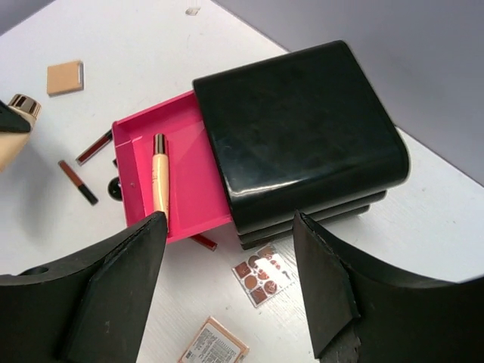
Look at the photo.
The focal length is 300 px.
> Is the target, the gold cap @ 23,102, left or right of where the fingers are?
left
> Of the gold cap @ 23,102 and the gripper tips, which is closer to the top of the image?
the gold cap @ 23,102
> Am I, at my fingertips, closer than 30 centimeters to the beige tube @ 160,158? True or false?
true
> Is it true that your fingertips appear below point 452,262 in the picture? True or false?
false
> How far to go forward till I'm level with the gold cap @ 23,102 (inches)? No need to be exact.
10 inches
